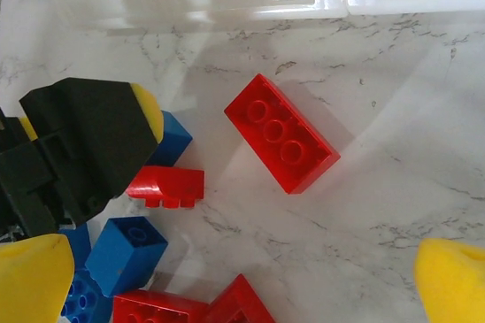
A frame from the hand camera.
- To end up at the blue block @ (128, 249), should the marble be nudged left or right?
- left
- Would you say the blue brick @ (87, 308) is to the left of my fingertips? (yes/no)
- yes
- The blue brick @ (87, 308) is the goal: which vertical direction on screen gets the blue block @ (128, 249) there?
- down
